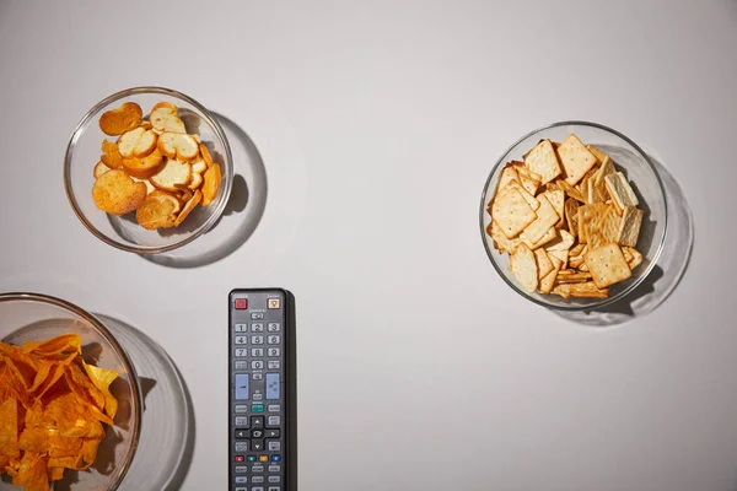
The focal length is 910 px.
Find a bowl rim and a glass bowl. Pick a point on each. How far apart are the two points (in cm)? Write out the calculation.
Bowl rim: at (654, 257), depth ≈ 66.4 cm
Glass bowl: at (634, 176), depth ≈ 67.7 cm
Offset in the image plane ≈ 6.1 cm
Depth offset = 67.7 - 66.4 = 1.3 cm
Distance = sqrt(offset in the image plane^2 + depth offset^2) = sqrt(6.1^2 + 1.3^2) = 6.2 cm
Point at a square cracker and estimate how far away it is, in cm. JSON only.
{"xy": [575, 158], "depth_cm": 66.4}
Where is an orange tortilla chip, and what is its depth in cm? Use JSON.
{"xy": [105, 386], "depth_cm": 64.8}
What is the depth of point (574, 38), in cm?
69.5
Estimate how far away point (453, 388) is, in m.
0.694
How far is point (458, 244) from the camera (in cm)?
69.2
